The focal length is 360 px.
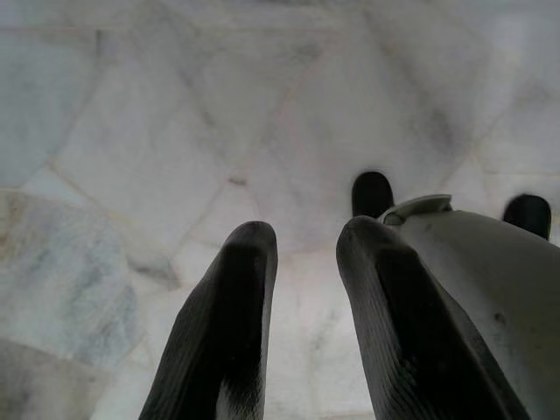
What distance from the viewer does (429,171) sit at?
0.611 meters

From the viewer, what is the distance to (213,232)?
665 mm

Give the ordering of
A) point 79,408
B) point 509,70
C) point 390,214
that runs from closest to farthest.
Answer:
point 390,214, point 509,70, point 79,408

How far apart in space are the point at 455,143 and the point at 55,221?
0.761 meters

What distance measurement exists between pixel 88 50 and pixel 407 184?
2.049 feet

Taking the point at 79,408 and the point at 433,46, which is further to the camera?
the point at 79,408

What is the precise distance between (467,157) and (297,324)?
0.420m

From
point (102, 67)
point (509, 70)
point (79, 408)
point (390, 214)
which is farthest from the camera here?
point (79, 408)

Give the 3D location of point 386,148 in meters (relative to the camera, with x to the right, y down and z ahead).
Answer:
(0.179, -0.105, 0.614)

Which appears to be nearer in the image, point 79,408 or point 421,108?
point 421,108

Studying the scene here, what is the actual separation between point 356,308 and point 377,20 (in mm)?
627

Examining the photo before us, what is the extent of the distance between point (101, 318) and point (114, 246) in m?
0.153

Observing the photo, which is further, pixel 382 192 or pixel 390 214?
pixel 382 192

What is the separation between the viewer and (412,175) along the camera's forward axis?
0.614m

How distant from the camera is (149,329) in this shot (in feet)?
2.308

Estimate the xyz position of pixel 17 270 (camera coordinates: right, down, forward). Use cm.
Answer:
(-54.1, 12.6, 72.8)

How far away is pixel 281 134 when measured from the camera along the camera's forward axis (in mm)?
629

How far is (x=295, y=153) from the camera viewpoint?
63.0cm

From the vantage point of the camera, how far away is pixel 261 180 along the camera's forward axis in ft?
2.110

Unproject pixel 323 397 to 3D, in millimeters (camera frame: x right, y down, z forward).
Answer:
(78, 359, 676)

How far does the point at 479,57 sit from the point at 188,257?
2.018 feet

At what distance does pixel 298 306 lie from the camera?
66.0 cm

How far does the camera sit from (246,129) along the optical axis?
0.635 m
